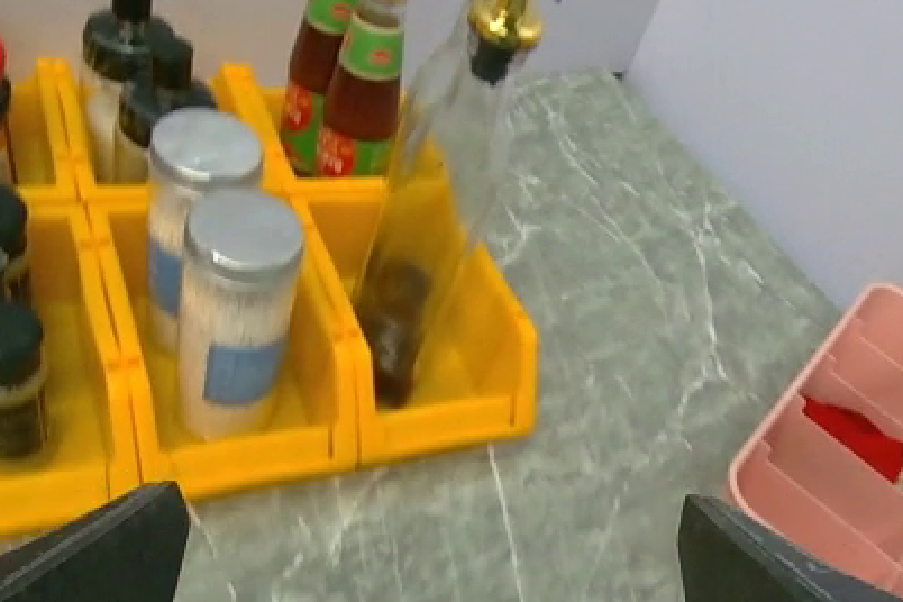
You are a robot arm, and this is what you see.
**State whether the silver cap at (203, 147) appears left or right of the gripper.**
Left.

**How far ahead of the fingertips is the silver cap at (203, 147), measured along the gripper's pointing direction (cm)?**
30.8 cm.

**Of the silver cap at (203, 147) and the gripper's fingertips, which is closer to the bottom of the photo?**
The gripper's fingertips.

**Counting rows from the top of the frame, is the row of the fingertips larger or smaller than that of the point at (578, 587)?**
Smaller.

